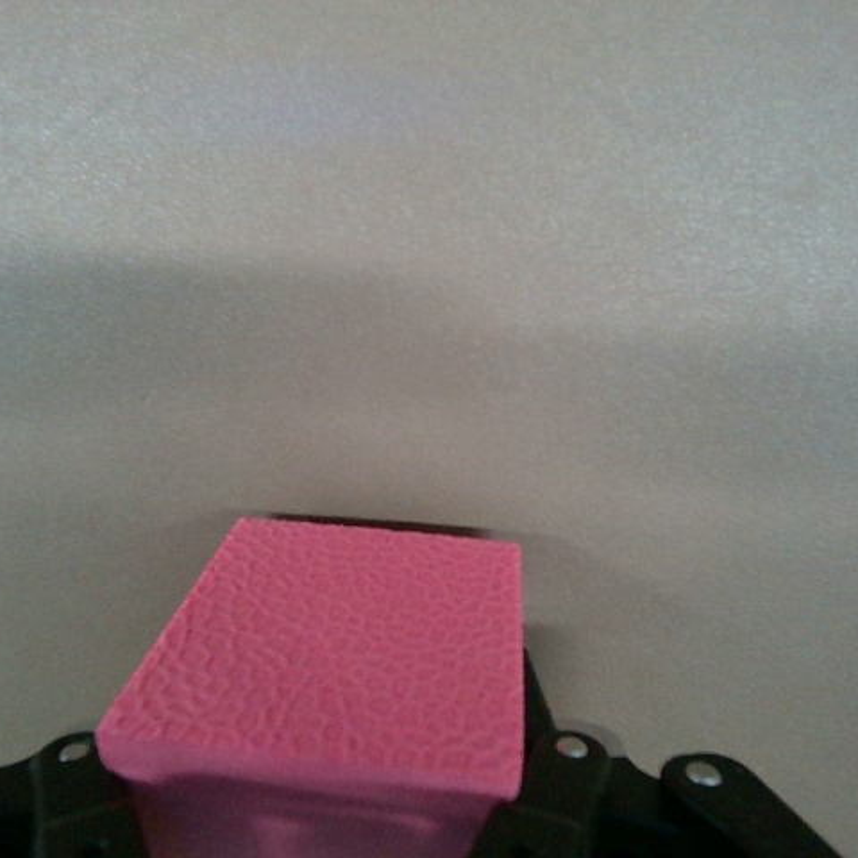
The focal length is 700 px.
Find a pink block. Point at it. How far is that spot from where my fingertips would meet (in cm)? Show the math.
Where the fingertips would meet: at (362, 698), depth ≈ 16.4 cm
Pink block: at (322, 706), depth ≈ 10.2 cm
Ahead = object depth − fingertip depth = 10.2 − 16.4 = -6.2 cm
Right of the fingertips ≈ -0.2 cm
Down from the fingertips ≈ -2.2 cm
Distance = √(ahead² + right² + down²) = √((-6.2)² + (-0.2)² + (-2.2)²) = 6.6 cm
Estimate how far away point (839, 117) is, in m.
0.13
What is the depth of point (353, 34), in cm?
13.1
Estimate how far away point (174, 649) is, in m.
0.11
